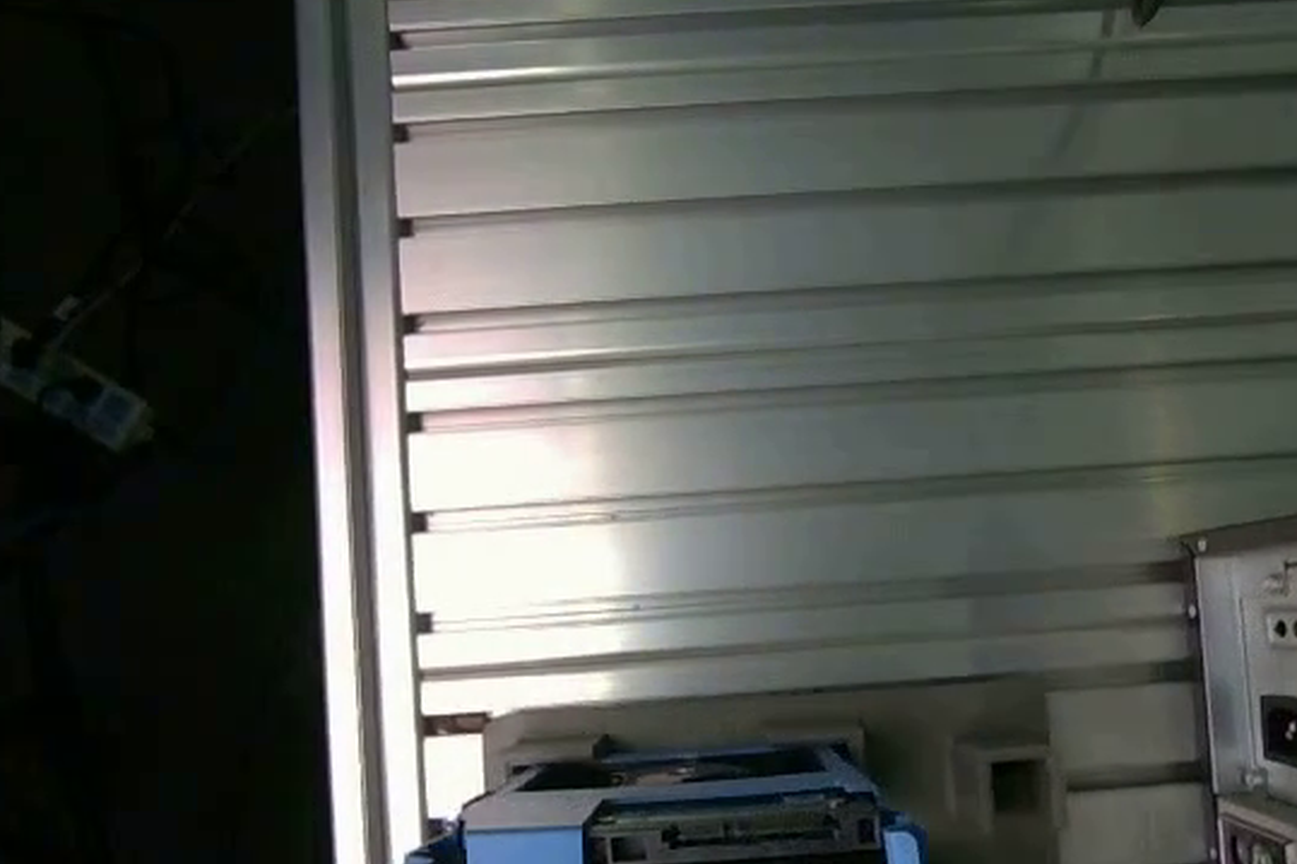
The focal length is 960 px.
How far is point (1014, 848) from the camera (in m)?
0.362
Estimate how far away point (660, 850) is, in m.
0.214
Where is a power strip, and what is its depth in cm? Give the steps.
Location: (54, 383)
Opposite edges: (47, 413), (77, 361)
Apparent size = sqrt((77 - 47)^2 + (413 - 361)^2) = 60 px
Real size ≈ 7.5 cm
Distance = focal length * real size / apparent size = 960 * 7.5 / 60 = 120.0 cm
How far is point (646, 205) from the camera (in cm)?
38.0
